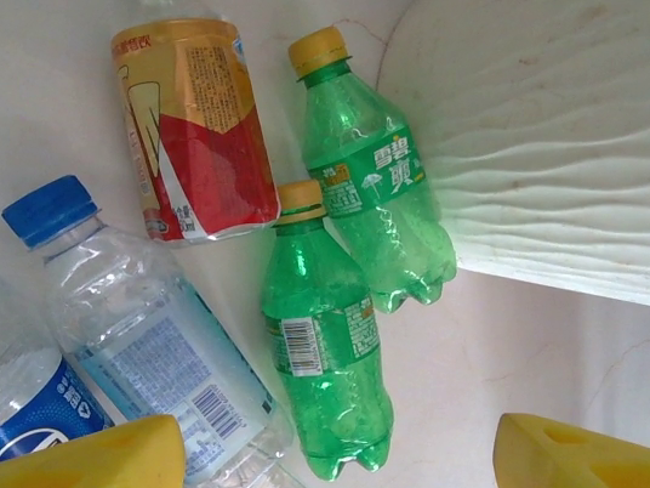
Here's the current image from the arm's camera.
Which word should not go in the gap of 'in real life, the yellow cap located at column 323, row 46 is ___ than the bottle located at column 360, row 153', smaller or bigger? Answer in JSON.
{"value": "bigger"}
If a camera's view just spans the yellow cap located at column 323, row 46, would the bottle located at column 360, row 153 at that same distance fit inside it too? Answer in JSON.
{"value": "no"}
